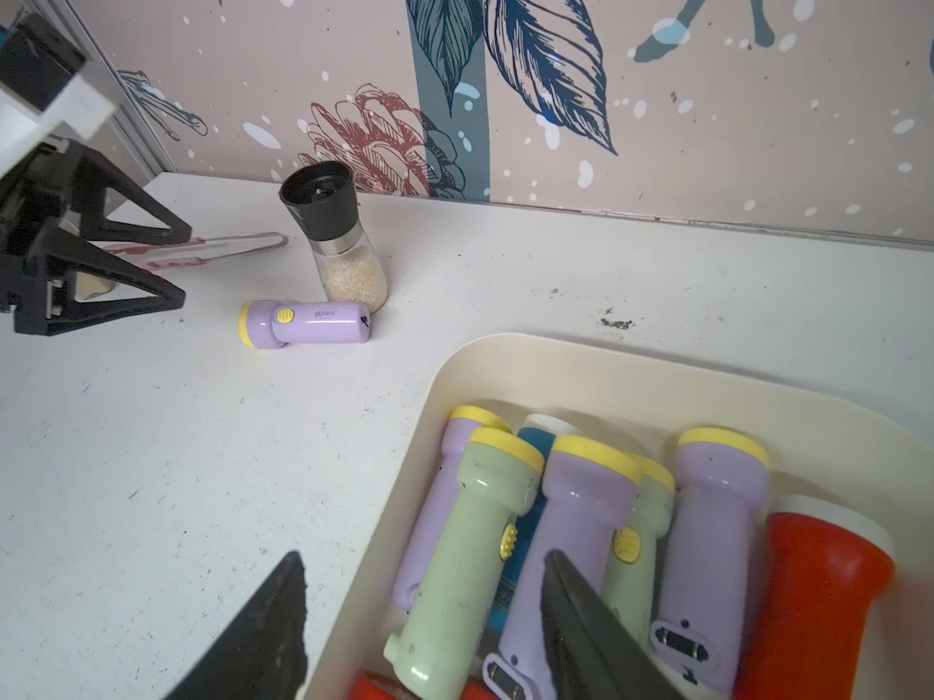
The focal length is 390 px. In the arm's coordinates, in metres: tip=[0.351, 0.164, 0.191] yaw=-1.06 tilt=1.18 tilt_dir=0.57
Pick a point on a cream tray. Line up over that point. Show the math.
Cream tray: pixel (533, 375)
Going straight down, the gripper lands at: (460, 635)
Offset right in the picture ≈ 0.058 m
Offset up in the picture ≈ 0.146 m
Picture right, in the arm's axes = (cos(yaw), sin(yaw)) = (cos(-1.06), sin(-1.06)) = (0.489, -0.872)
Picture up, in the arm's axes = (-sin(yaw), cos(yaw)) = (0.872, 0.489)
Move = offset right × picture right + offset up × picture up = 0.058 × (0.489, -0.872) + 0.146 × (0.872, 0.489) = (0.156, 0.021) m
Target = tip + move = (0.351, 0.164) + (0.156, 0.021) = (0.507, 0.185) m
Length of the move = √(0.156² + 0.021²) = 0.157 m
Lined up before moving (within 0.02 m)? 0.157 ≥ 0.02, so no
